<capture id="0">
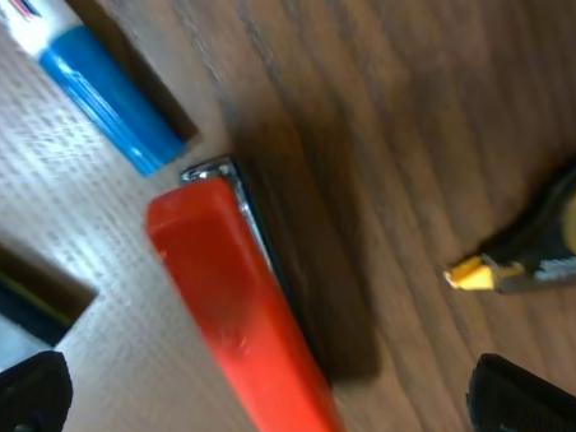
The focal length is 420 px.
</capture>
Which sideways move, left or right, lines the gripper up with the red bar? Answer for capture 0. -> left
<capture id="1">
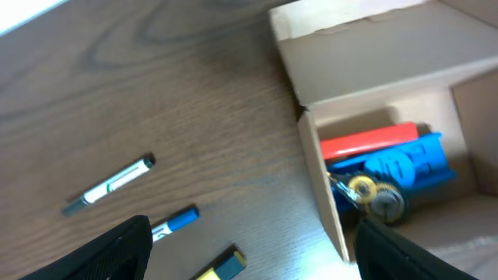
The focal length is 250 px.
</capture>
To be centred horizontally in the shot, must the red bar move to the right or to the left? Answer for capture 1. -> left
